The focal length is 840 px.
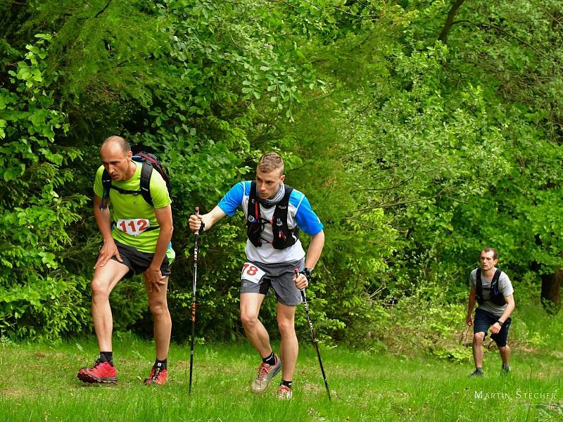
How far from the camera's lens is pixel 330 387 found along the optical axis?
347 inches

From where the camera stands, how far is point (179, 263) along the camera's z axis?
45.2ft

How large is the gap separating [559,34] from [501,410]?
1775 centimetres

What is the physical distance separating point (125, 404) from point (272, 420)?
3.59 feet

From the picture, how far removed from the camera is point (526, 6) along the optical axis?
22.4 m

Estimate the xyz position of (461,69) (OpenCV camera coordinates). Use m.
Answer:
(5.29, -4.17, 24.58)

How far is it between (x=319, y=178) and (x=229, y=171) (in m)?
2.66

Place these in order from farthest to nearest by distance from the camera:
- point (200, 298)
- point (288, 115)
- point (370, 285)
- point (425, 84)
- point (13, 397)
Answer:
point (425, 84), point (370, 285), point (200, 298), point (288, 115), point (13, 397)

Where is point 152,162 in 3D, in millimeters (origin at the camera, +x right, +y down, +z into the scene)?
(-1163, -440, 7527)

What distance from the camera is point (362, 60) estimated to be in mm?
13883

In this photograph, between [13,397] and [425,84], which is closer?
[13,397]

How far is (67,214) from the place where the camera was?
11.0m

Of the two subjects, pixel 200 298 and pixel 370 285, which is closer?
pixel 200 298

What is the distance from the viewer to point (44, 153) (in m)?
10.4

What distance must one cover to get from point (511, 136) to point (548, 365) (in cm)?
767

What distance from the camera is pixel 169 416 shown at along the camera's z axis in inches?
233

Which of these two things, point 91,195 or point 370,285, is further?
point 370,285

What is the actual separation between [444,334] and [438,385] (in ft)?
25.3

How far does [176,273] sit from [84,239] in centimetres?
210

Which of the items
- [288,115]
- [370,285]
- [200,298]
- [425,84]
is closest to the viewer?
[288,115]

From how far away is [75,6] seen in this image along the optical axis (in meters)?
9.23

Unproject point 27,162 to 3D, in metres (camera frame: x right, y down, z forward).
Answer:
(-3.23, -0.61, 10.61)

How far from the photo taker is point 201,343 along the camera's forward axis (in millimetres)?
13680
